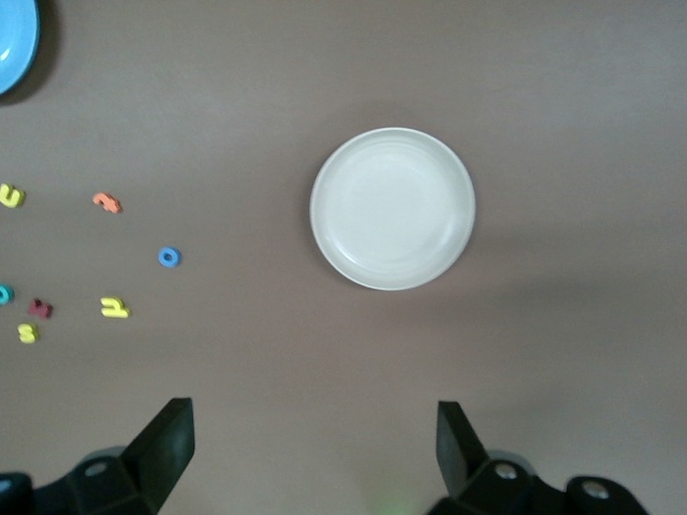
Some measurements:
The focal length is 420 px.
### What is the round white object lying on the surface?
A plate

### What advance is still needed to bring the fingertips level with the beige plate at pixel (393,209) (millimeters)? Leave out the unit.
372

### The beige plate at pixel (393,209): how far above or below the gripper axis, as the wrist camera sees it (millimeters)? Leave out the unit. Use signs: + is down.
-80

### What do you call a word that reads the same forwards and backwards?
A word that reads the same in both directions is called a palindrome.

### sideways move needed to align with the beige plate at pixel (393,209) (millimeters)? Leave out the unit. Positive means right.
74

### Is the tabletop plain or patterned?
Plain

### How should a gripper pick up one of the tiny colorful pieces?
Pinch it gently by its sides

